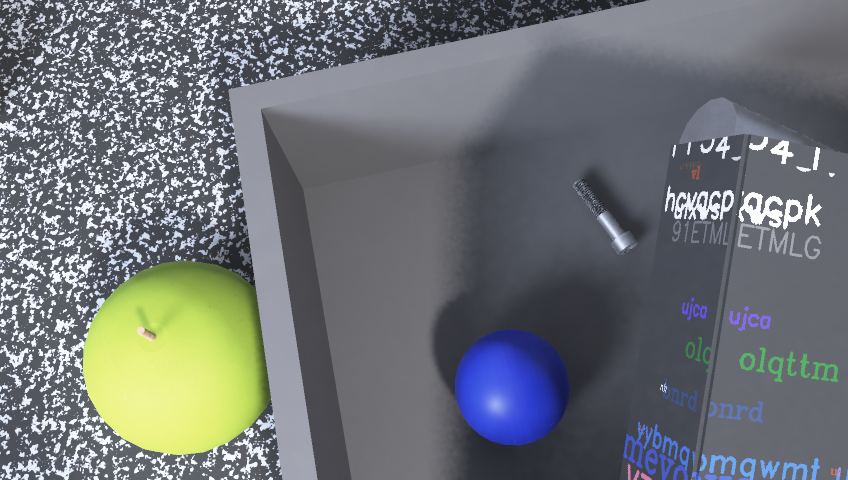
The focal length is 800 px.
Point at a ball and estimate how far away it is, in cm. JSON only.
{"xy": [512, 387], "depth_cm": 27.0}
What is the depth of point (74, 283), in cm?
33.9
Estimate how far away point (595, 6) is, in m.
0.368
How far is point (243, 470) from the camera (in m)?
0.310
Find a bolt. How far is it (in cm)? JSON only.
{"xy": [606, 219], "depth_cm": 32.3}
